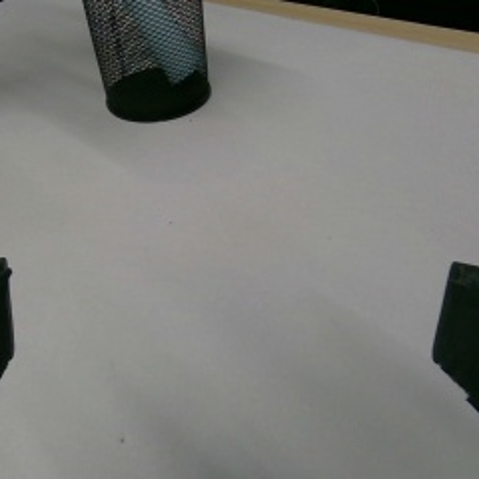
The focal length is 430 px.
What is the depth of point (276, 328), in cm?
18.2
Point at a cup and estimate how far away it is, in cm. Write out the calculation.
Pixel: (154, 50)
Edges: (99, 62), (206, 54)
Span in the image = √((206 − 99)² + (62 − 54)²) = 107 px
Actual span ≈ 7.7 cm
Distance = focal length × actual span / span in the image = 430 × 7.7 / 107 = 30.9 cm
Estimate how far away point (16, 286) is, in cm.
21.8
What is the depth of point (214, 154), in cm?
27.5
